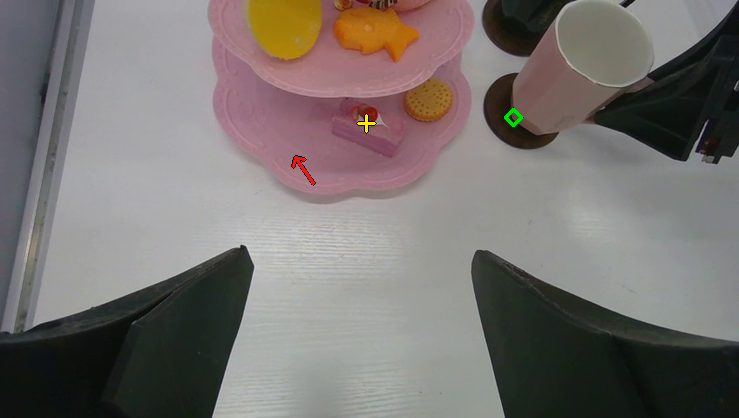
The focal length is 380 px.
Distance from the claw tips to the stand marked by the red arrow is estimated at 0.24 m.
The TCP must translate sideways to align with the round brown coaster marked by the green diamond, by 0.15 m to the right.
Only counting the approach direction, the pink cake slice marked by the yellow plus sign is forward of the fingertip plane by 0.20 m.
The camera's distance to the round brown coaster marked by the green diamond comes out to 0.39 m.
